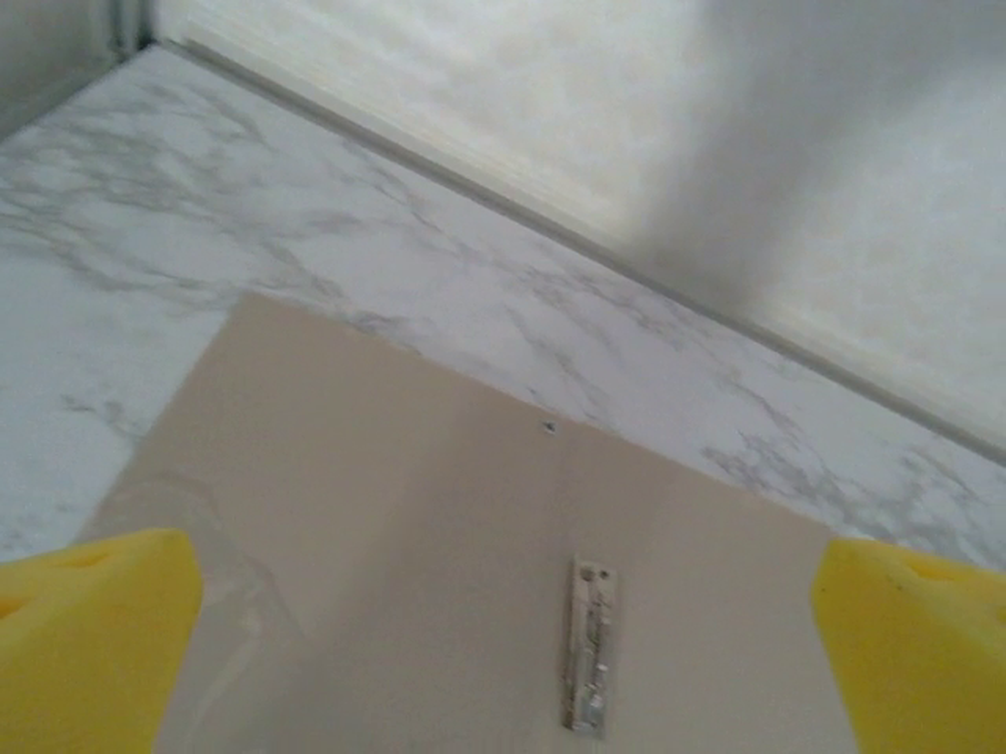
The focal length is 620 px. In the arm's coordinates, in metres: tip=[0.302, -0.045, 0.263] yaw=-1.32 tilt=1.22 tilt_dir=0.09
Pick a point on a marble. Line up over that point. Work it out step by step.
Marble: pixel (168, 195)
Going straight down, the gripper lands: below the picture
Error right in the picture ≈ -0.155 m
Error up in the picture ≈ 0.331 m
Picture right, in the arm's axes = (cos(yaw), sin(yaw)) = (cos(-1.32), sin(-1.32)) = (0.248, -0.969)
Picture up, in the arm's axes = (-sin(yaw), cos(yaw)) = (0.969, 0.248)
Move = error right × picture right + error up × picture up = -0.155 × (0.248, -0.969) + 0.331 × (0.969, 0.248) = (0.282, 0.232) m
New position = tip + move = (0.302, -0.045) + (0.282, 0.232) = (0.584, 0.187) m
Length of the move = √(0.282² + 0.232²) = 0.365 m
Lined up to begin with (within 0.02 m)? 0.365 ≥ 0.02, so no
